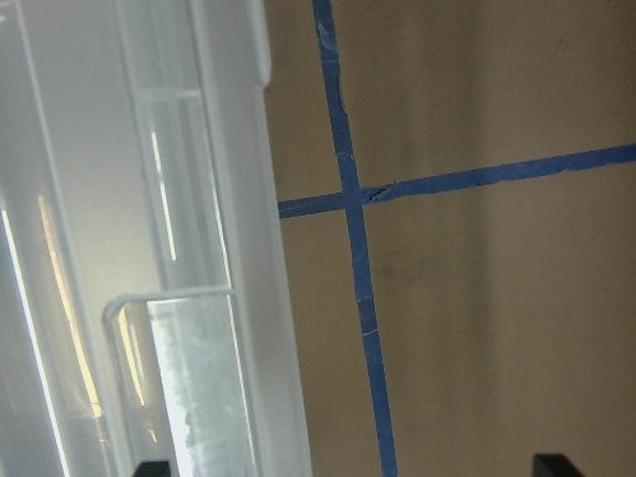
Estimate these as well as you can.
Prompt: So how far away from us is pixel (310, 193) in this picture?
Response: Close to 344mm.

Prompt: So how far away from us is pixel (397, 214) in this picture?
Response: Close to 348mm.

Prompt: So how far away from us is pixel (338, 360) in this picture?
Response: Close to 368mm.

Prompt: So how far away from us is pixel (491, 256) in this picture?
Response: Close to 355mm.

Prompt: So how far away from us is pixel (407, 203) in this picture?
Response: Close to 347mm.

